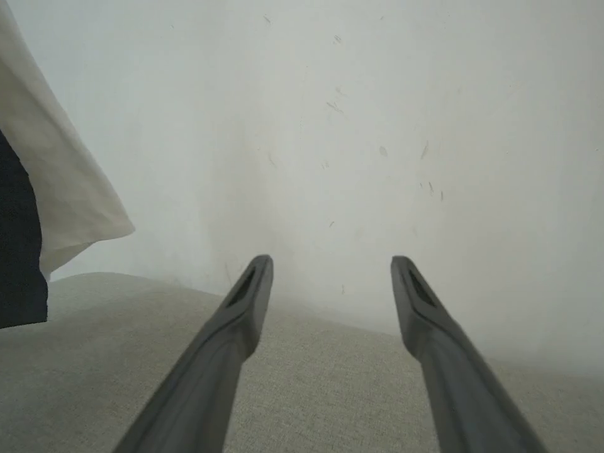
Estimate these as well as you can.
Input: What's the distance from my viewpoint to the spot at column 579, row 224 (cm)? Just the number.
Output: 38.0
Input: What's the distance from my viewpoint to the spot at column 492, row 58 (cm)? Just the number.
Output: 38.3
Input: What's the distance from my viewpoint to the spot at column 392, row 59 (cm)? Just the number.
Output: 43.9
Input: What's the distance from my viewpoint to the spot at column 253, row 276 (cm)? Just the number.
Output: 10.0
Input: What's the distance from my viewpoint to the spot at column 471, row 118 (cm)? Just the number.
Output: 41.1
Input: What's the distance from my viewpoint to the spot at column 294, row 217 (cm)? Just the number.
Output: 58.0
